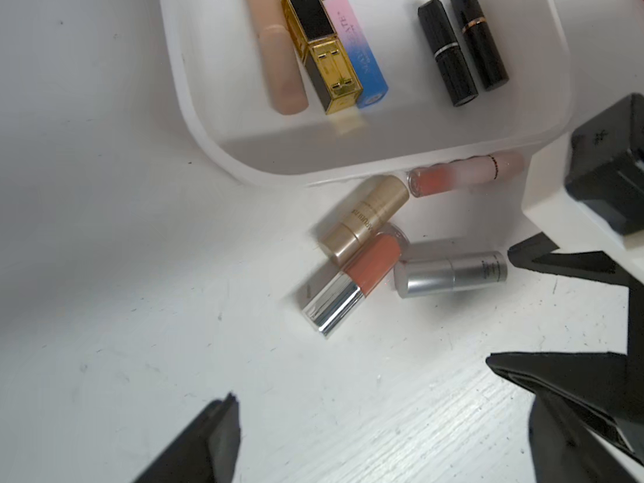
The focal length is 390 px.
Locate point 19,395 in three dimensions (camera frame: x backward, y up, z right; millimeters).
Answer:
(-224, -67, -141)

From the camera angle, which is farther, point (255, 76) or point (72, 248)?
point (255, 76)

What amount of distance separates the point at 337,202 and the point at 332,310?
0.067m

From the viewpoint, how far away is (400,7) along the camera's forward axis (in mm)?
285

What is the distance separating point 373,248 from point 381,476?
4.94 inches

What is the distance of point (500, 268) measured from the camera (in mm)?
253

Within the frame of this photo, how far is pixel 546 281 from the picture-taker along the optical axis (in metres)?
0.283

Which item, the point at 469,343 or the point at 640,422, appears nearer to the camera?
the point at 640,422

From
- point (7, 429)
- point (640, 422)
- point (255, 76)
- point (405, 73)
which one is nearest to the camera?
point (640, 422)

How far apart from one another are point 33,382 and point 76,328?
2.7cm

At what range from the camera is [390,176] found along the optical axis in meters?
0.262

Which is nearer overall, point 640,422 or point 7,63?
point 640,422

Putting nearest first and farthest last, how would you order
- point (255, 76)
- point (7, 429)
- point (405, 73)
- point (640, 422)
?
point (640, 422)
point (7, 429)
point (255, 76)
point (405, 73)

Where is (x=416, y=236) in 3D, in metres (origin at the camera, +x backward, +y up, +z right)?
(-0.269, 0.004, 0.067)

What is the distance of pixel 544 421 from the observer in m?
0.087

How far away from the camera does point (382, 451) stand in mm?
249

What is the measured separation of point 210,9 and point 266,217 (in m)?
0.136

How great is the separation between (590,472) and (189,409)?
0.207 meters

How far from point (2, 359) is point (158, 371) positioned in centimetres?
6.8

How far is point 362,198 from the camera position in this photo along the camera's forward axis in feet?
0.868

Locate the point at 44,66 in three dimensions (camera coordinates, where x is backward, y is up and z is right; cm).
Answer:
(-24.0, 9.4, -15.4)

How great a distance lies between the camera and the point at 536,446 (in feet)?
0.304

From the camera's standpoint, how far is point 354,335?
0.833ft
